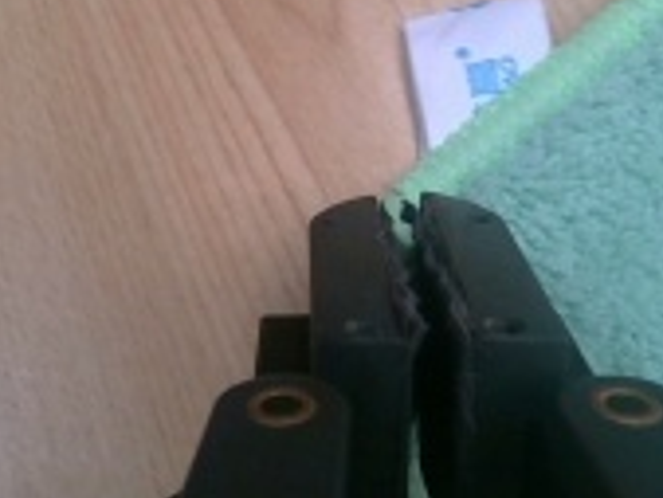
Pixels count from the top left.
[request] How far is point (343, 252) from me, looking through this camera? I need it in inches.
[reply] ~3.5 inches
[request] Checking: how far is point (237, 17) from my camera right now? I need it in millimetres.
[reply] ~132 millimetres
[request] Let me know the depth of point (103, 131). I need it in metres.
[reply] ~0.126 metres
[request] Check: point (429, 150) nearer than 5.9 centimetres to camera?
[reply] no
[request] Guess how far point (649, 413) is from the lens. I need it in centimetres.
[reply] ~6.9 centimetres
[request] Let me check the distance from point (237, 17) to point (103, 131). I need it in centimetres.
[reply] ~2.7 centimetres
